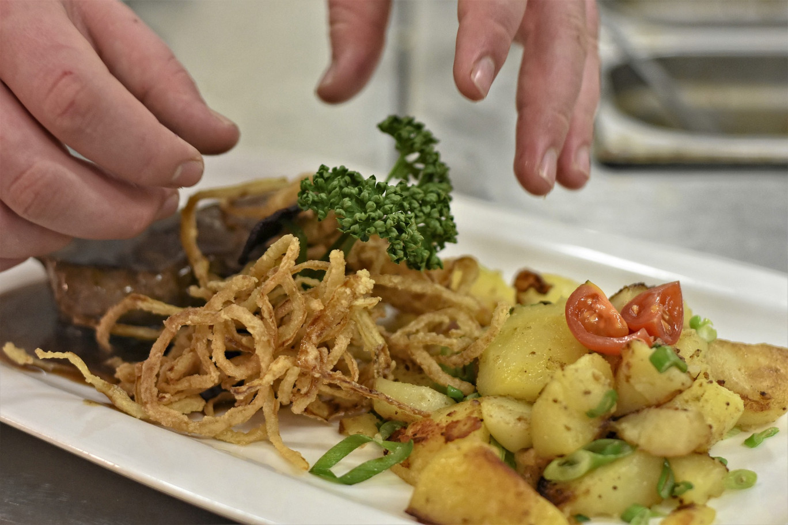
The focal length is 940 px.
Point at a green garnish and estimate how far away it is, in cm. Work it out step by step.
Pixel: (391, 203)
Opposite edges: (301, 187), (449, 206)
Apparent span = √((449 − 301)² + (206 − 187)²) = 149 px
Actual span ≈ 4.5 cm
Depth = focal length × actual span ÷ apparent span = 940 × 4.5 ÷ 149 = 28.4 cm
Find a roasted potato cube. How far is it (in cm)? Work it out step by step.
Pixel: (608, 486)
Opposite edges: (548, 499), (660, 472)
Apparent span = √((660 − 548)² + (499 − 472)²) = 115 px
Actual span ≈ 2.9 cm
Depth = focal length × actual span ÷ apparent span = 940 × 2.9 ÷ 115 = 23.7 cm
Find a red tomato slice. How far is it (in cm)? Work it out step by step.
Pixel: (598, 321)
Opposite edges: (569, 296), (650, 345)
Apparent span = √((650 − 569)² + (345 − 296)²) = 95 px
Actual span ≈ 2.6 cm
Depth = focal length × actual span ÷ apparent span = 940 × 2.6 ÷ 95 = 25.7 cm
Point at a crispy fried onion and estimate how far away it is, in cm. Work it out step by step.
Pixel: (293, 340)
Opposite edges: (41, 356), (510, 304)
Apparent span = √((510 − 41)² + (356 − 304)²) = 472 px
Actual span ≈ 13.9 cm
Depth = focal length × actual span ÷ apparent span = 940 × 13.9 ÷ 472 = 27.7 cm
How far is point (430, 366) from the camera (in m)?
0.28
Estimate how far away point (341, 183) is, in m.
0.28
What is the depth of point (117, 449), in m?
0.24
